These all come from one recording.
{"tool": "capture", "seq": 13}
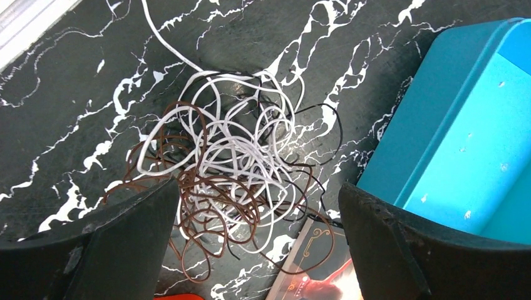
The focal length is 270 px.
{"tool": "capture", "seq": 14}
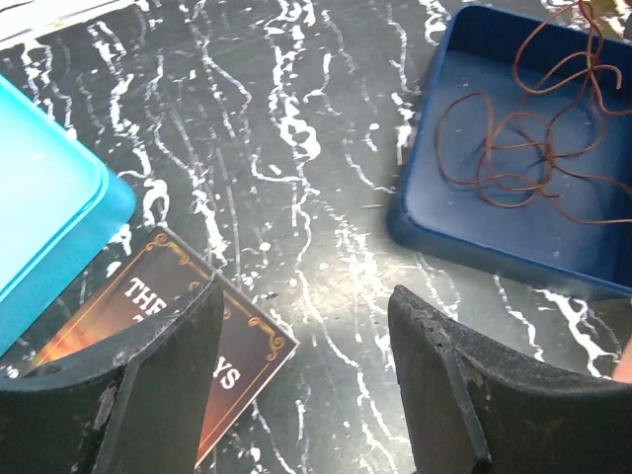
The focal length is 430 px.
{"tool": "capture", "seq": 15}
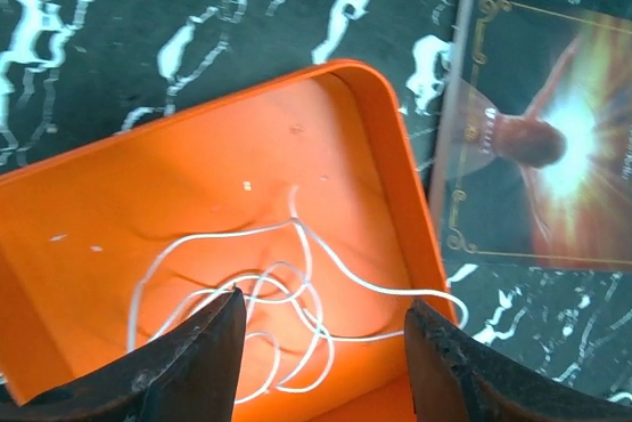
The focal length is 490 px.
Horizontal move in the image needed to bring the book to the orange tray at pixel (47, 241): left.
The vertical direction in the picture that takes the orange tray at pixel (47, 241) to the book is up.
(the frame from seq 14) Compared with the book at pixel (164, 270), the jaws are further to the right in the image.
